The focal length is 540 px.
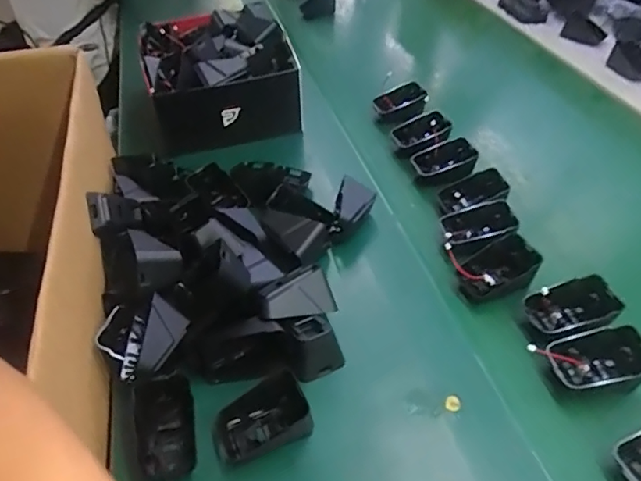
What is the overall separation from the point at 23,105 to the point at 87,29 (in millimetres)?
629

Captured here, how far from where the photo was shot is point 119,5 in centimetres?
115.8

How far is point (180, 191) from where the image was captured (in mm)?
587

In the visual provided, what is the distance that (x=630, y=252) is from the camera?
0.822 meters

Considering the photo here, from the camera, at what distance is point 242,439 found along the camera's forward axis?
403 millimetres

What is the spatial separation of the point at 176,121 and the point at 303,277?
0.333 metres

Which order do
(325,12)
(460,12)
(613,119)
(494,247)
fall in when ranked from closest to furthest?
1. (494,247)
2. (613,119)
3. (325,12)
4. (460,12)

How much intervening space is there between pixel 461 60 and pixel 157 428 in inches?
42.98

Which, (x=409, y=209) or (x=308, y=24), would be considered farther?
(x=308, y=24)

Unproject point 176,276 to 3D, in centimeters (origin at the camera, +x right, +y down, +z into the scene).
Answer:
(-12.1, 3.0, 44.9)

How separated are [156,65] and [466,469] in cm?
56.3

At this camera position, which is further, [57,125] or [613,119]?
[613,119]

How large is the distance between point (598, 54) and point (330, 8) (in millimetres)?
484

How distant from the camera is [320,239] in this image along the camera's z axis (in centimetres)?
52.8

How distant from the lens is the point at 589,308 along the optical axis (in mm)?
481

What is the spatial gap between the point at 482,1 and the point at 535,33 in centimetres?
20.4

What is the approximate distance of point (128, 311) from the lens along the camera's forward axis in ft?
1.449

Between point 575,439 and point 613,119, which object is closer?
point 575,439

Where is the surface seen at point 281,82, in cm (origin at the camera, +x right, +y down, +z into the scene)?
(-5.0, -19.9, 68.1)

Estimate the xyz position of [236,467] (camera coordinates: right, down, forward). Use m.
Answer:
(-0.059, 0.160, 0.380)

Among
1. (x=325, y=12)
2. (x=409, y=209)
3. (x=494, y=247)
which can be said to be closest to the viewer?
(x=494, y=247)

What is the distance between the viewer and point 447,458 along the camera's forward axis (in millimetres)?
396

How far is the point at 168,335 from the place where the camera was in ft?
1.332
